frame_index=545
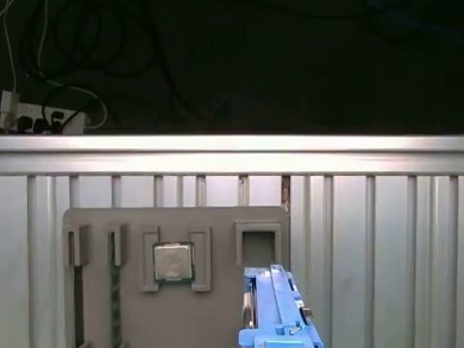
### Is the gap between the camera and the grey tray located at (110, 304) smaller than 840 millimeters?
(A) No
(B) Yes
B

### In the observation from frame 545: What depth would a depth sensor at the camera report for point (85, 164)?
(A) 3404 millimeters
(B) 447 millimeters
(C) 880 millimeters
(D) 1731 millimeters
B

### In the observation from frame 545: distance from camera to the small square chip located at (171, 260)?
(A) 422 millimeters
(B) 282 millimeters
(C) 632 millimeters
A

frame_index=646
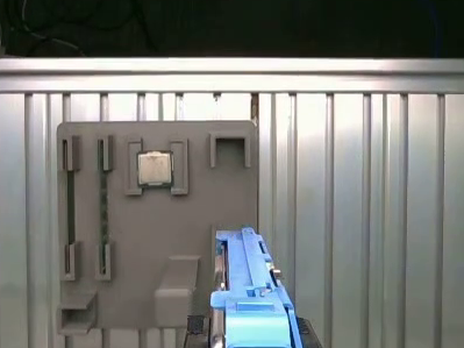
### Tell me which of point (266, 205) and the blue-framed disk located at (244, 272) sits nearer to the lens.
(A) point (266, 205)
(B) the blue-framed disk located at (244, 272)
B

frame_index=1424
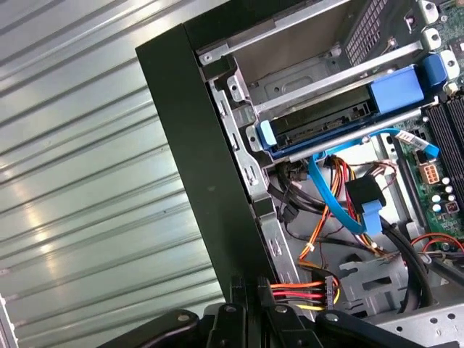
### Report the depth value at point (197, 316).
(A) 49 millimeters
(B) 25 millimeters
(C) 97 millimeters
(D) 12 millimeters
C

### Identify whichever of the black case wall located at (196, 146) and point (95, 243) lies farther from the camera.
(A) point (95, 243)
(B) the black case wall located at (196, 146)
A

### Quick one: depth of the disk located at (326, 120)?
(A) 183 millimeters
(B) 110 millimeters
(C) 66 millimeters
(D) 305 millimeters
A

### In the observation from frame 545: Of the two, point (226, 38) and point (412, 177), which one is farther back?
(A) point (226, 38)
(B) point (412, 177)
A

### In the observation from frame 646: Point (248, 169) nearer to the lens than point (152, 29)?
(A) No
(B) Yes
B

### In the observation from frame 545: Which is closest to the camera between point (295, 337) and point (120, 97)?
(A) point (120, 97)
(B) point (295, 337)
B

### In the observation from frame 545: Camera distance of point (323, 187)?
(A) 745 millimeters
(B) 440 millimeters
B

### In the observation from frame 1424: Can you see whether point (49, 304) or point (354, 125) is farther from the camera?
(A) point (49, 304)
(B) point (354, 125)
A

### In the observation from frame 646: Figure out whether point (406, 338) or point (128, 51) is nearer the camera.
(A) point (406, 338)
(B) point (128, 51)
A

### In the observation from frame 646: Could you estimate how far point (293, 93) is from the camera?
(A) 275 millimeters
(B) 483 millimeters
B

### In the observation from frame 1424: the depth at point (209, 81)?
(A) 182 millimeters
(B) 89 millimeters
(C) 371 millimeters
A

